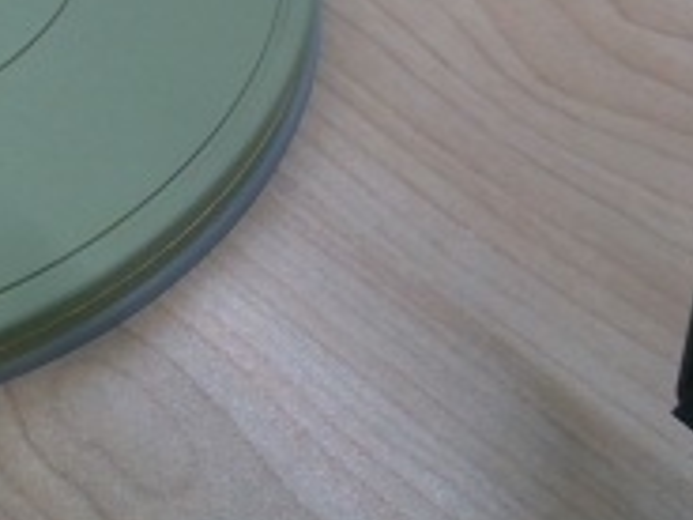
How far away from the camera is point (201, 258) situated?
0.417 feet

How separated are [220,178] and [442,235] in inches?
1.49

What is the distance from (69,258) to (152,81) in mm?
32

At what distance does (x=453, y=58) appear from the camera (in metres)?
0.152

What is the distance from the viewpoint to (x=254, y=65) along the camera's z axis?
12.9cm

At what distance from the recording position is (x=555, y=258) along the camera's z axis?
0.135 meters

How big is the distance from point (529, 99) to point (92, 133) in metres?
0.077

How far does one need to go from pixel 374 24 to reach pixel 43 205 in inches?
2.88

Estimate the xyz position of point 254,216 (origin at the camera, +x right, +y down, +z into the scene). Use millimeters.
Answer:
(-15, -7, 132)

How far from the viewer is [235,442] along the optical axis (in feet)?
0.378

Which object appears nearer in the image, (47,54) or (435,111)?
(47,54)

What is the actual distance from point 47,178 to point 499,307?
0.232 feet

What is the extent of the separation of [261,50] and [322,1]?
0.032 meters

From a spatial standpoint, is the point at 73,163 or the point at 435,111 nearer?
the point at 73,163

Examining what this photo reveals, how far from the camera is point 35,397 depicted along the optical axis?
11.4cm

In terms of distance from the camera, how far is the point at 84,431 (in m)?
0.113

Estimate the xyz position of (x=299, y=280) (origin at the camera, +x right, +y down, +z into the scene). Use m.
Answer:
(-0.008, 0.003, 0.128)

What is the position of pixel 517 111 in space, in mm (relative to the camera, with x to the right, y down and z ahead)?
(30, -27, 148)

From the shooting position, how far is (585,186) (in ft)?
0.466

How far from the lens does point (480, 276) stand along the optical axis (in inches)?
5.19
